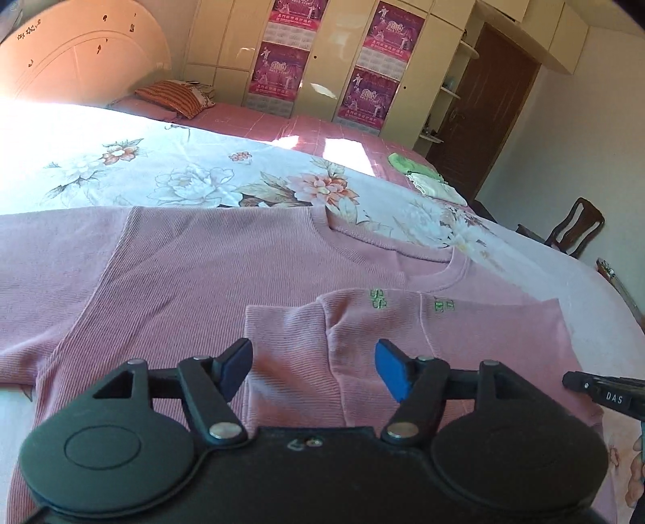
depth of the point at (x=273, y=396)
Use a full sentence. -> The depth of the point at (x=273, y=396) is 6.5 in.
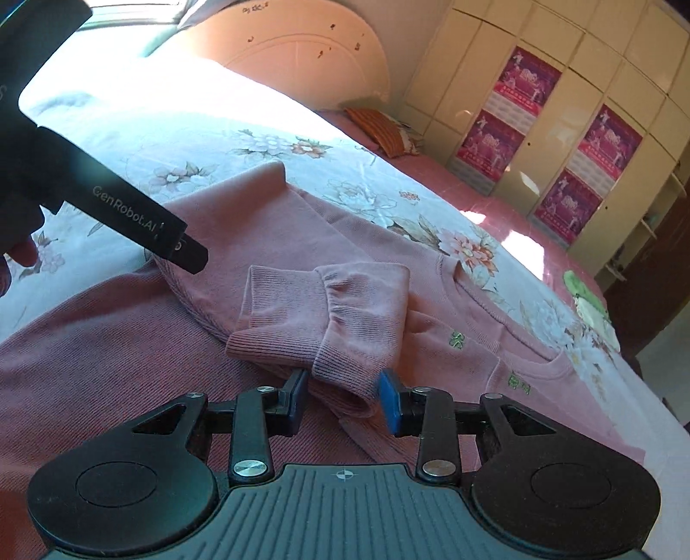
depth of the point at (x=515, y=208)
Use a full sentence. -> The depth of the point at (x=515, y=208) is 87.1 in.
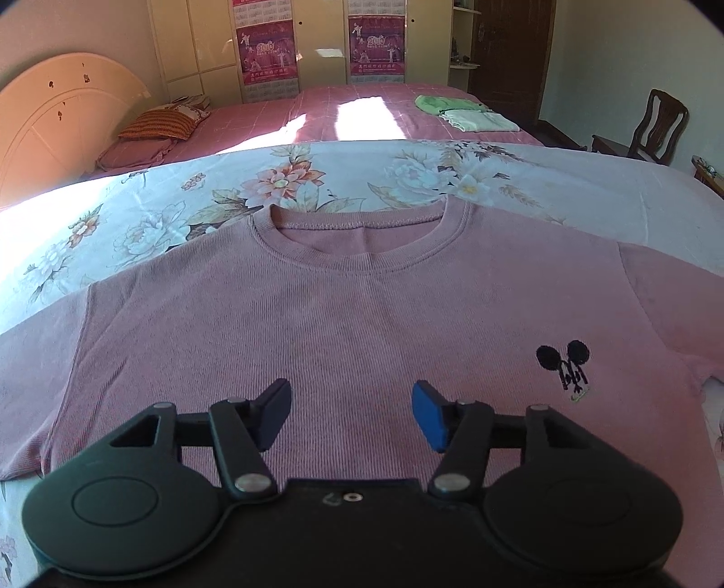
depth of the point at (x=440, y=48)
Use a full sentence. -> The depth of the point at (x=440, y=48) is 73.6 in.
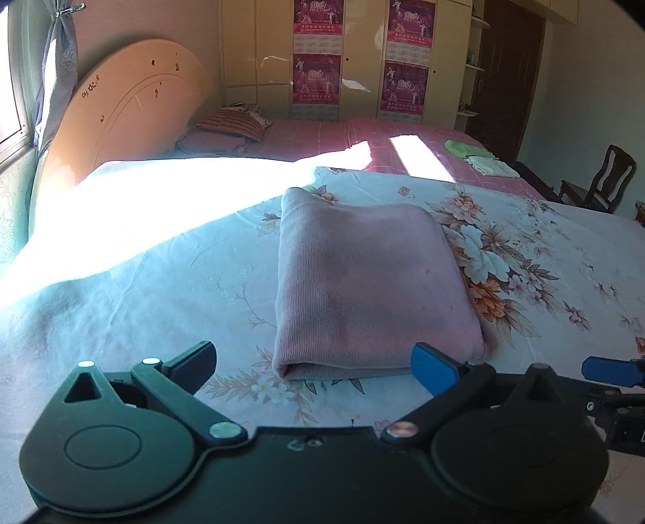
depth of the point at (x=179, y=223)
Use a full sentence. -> The depth of the point at (x=179, y=223) is 18.0 in.
